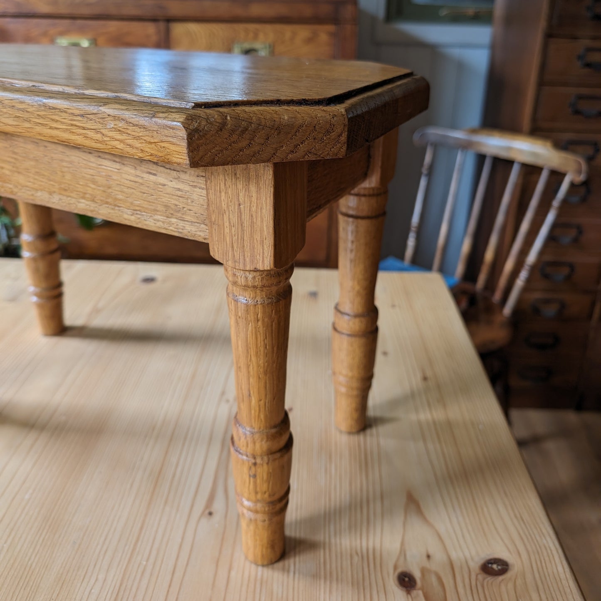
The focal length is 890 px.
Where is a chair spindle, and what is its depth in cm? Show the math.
Position in the image: (536, 247)
Edge pixels: (505, 316), (570, 174)
Apparent size = sqrt((570 - 505)^2 + (316 - 174)^2) = 156 px
Real size ≈ 29.4 cm
Distance from the camera = focal length * real size / apparent size = 890 * 29.4 / 156 = 167.7 cm
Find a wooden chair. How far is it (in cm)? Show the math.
Position in the image: (481, 292)
Edge pixels: (498, 131), (505, 410)
Apparent size = sqrt((505 - 498)^2 + (410 - 131)^2) = 279 px
Real size ≈ 53.5 cm
Distance from the camera = focal length * real size / apparent size = 890 * 53.5 / 279 = 170.7 cm
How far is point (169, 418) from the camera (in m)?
1.234
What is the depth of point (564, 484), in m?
1.744
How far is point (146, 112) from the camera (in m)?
0.894
